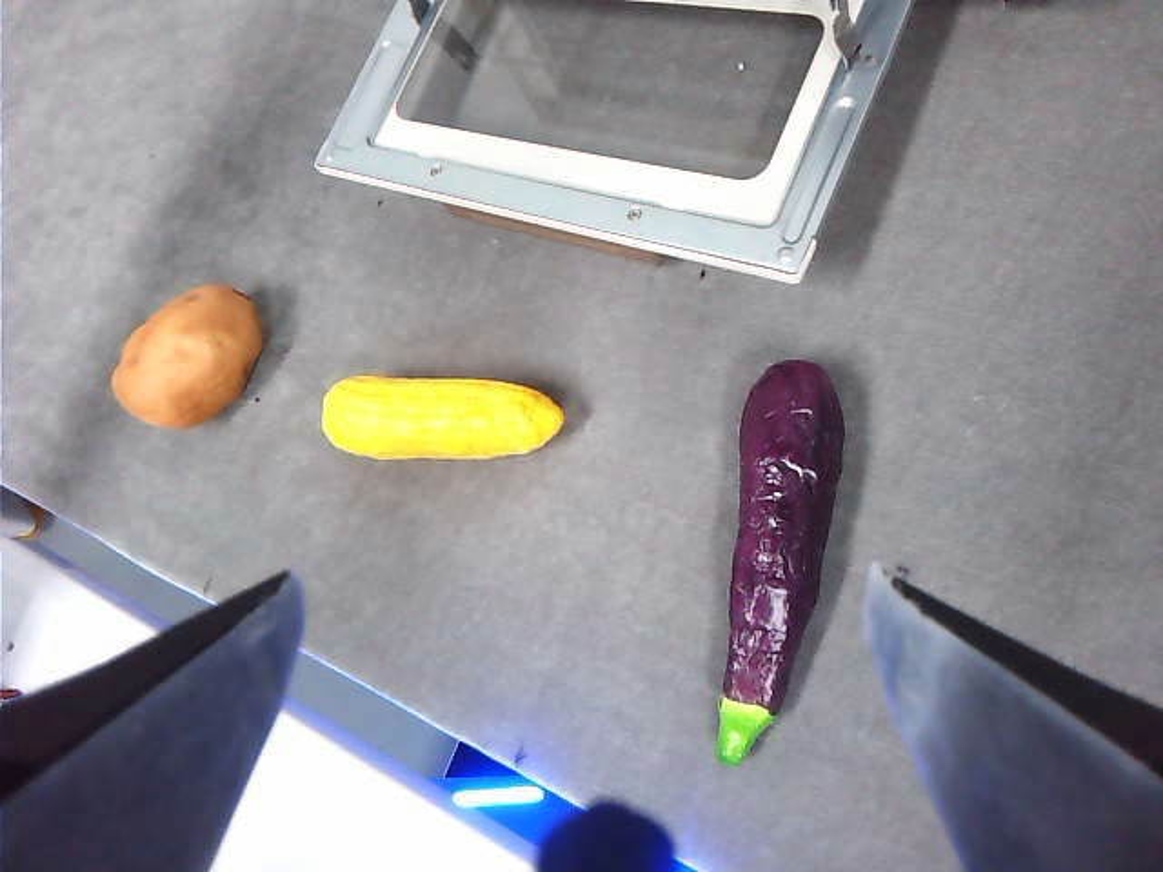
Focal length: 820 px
what is distance of the eggplant at (793, 418) to the camera Answer: The camera is 33.6 cm from the eggplant at (793, 418).
Across, is the eggplant at (793, 418) bigger than 1 cm? Reply YES or NO. Answer: YES
Work out how long the eggplant at (793, 418) is. Answer: I make the eggplant at (793, 418) about 15.0 cm.
